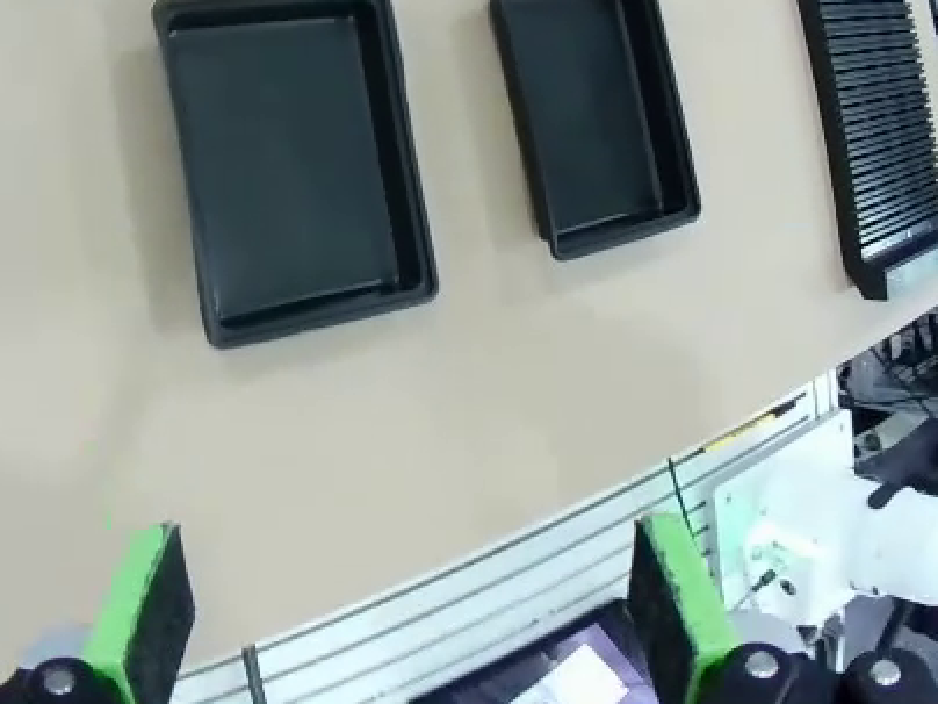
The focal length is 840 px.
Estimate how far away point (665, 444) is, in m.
0.61
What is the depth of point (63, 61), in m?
0.42
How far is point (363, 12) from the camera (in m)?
0.48
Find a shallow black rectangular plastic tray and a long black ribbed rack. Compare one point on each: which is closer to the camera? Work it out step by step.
Shallow black rectangular plastic tray: pixel (286, 77), depth ≈ 47.2 cm
Long black ribbed rack: pixel (897, 233), depth ≈ 71.3 cm
Compare the depths: 47.2 < 71.3
Closer: shallow black rectangular plastic tray
